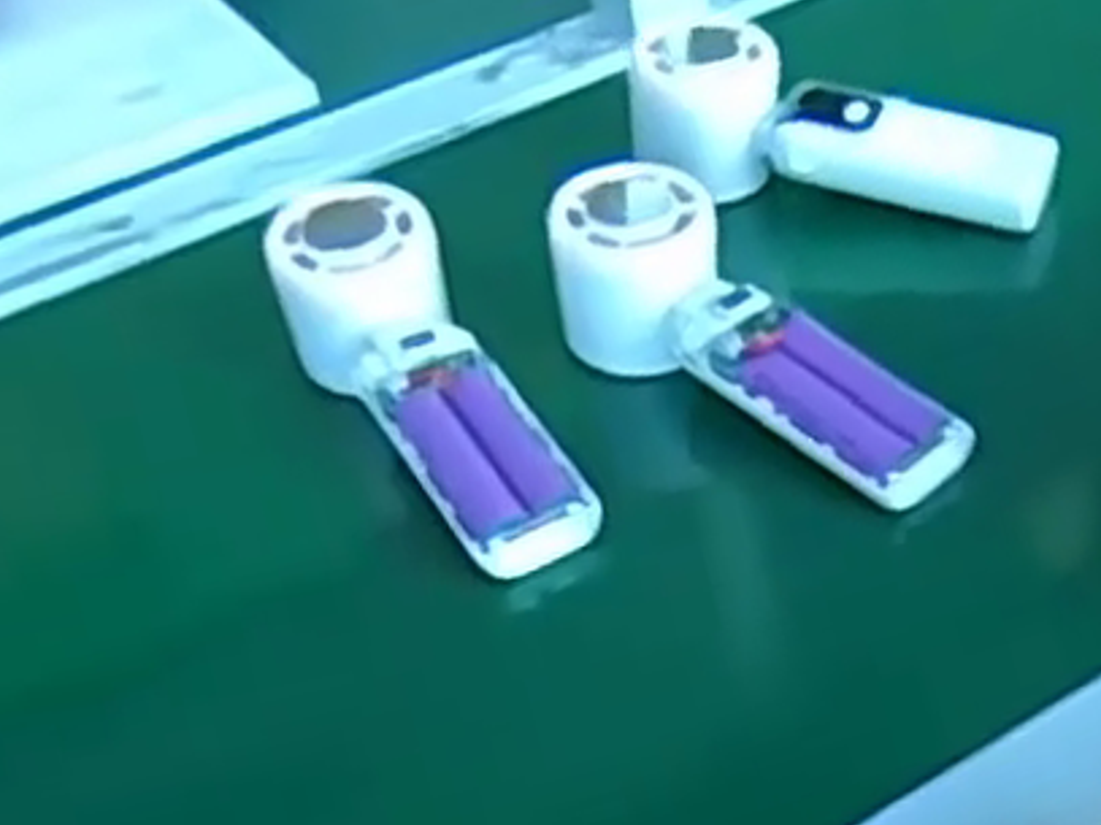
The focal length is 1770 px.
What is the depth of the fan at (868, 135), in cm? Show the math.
Edge pixels: (627, 73), (1038, 228)
Actual size ≈ 17.1 cm
Apparent size = sqrt((1038 - 627)^2 + (228 - 73)^2) = 439 px
Depth = focal length * actual size / apparent size = 1770 * 17.1 / 439 = 68.9 cm
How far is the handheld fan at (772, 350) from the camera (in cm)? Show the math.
Edge pixels: (556, 189), (913, 510)
Actual size ≈ 16.3 cm
Apparent size = sqrt((913 - 556)^2 + (510 - 189)^2) = 480 px
Depth = focal length * actual size / apparent size = 1770 * 16.3 / 480 = 60.1 cm
